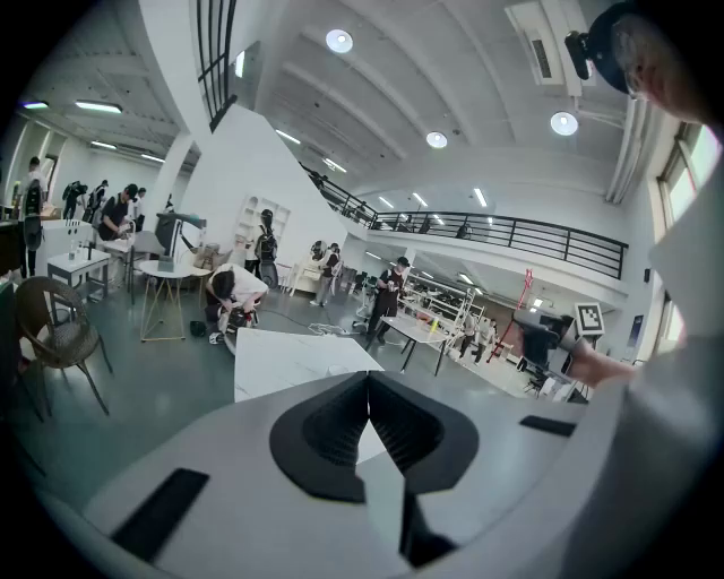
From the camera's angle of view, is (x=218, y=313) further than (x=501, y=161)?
No

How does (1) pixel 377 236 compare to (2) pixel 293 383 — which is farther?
(1) pixel 377 236

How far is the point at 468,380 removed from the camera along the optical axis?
282.7cm

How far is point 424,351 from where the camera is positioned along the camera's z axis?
3.648m

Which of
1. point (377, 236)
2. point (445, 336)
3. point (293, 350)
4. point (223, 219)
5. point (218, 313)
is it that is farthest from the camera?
point (377, 236)

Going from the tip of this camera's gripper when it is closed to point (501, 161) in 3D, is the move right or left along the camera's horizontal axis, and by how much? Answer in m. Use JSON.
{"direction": "right", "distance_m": 3.732}

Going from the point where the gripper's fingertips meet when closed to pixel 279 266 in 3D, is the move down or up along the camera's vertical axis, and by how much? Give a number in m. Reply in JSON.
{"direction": "up", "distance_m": 0.552}

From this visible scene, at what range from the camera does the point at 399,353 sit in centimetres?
306.7

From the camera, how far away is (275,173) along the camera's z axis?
3.067 meters

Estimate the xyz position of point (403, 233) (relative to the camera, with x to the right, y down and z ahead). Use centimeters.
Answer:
(121.7, -173.5, 519.1)

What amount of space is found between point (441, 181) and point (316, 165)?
5.790 metres

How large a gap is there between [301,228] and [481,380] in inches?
209.41

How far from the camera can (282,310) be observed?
2.897m

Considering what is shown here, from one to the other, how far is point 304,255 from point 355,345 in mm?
3533

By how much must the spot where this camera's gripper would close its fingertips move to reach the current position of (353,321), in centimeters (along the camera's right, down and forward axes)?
(-25.7, 69.2, 364.0)

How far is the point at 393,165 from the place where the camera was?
6.385m

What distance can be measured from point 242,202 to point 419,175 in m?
5.790

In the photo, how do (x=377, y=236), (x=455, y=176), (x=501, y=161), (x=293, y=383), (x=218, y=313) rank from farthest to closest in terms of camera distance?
(x=377, y=236) > (x=455, y=176) > (x=501, y=161) > (x=218, y=313) > (x=293, y=383)

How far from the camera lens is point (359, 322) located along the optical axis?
11.661 ft

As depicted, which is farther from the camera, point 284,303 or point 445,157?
point 445,157

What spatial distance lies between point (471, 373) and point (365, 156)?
850.8 centimetres

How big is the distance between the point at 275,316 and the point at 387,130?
6.689 metres

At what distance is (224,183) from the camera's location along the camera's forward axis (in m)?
2.535

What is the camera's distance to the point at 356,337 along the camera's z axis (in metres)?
3.058

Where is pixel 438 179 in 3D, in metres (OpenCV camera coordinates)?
(2.516, -3.741, 5.012)

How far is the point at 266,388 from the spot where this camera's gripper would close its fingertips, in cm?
55.9

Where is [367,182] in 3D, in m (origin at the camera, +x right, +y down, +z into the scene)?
(0.118, -5.297, 7.760)
